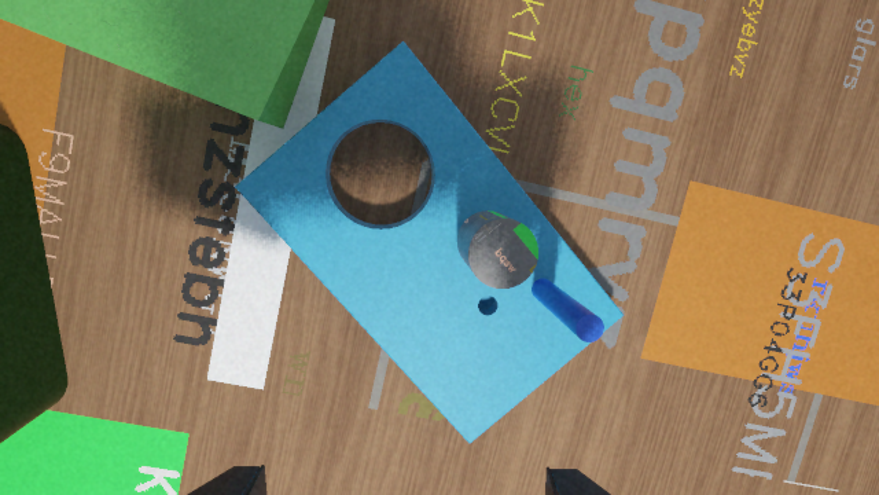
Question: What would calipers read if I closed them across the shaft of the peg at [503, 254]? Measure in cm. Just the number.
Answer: 2.3

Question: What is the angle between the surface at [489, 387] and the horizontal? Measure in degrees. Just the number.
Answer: 0

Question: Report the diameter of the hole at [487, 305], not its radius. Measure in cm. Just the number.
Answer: 0.8

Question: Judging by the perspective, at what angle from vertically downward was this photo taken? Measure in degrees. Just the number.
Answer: 10

